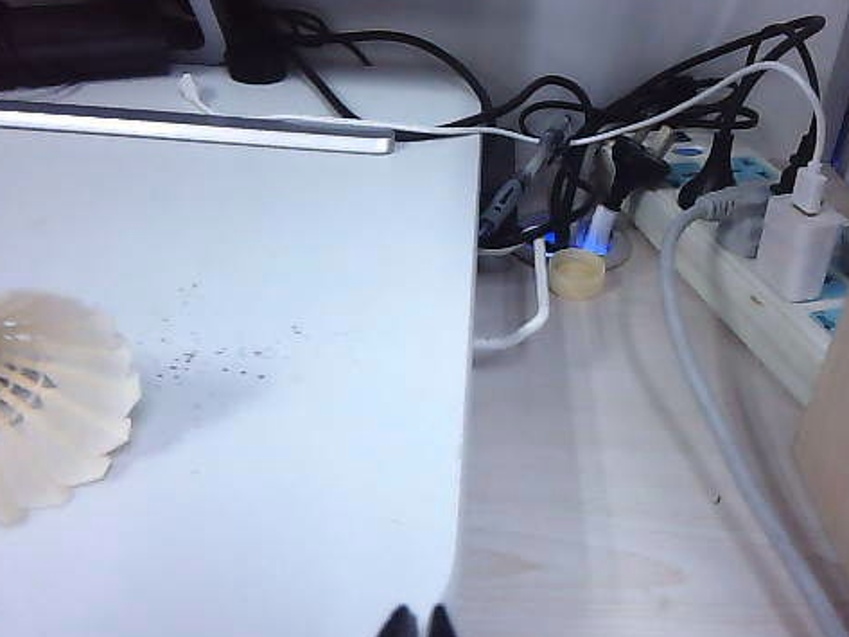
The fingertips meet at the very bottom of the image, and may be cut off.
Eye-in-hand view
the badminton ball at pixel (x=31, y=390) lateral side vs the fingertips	left
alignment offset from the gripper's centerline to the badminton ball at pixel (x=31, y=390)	left: 12.9 cm, down: 6.4 cm
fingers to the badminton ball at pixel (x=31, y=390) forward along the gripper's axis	12.2 cm
